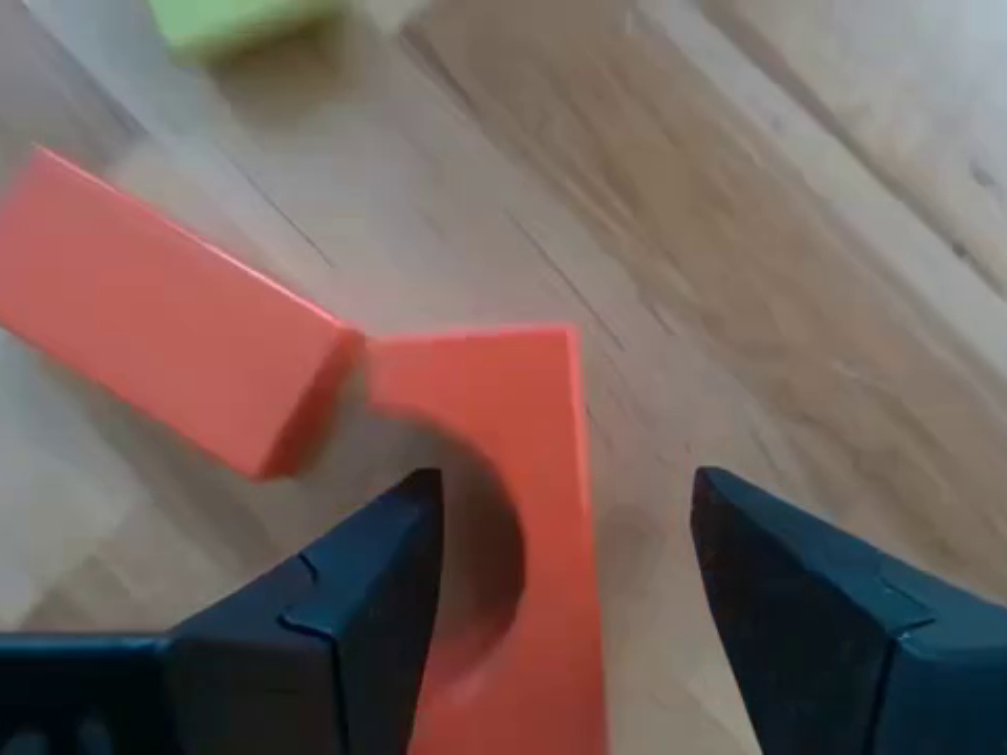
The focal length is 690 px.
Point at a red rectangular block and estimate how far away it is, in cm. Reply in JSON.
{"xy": [143, 336], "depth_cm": 10.8}
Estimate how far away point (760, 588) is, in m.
0.083
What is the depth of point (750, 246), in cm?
12.0
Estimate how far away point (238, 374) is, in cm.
10.7
